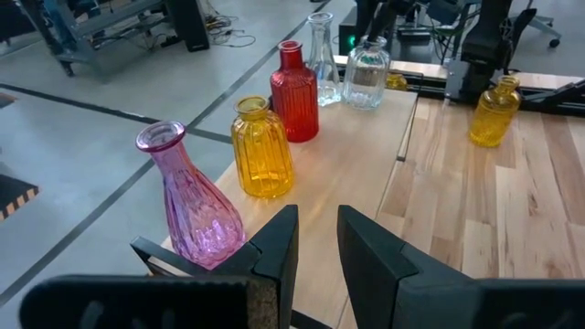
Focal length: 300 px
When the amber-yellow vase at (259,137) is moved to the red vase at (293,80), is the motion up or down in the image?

Up.

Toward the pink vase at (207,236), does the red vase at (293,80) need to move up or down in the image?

Down.

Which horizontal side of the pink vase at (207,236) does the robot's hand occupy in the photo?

Right.

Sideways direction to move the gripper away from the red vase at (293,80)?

Right.

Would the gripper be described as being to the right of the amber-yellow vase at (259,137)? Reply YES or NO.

YES.

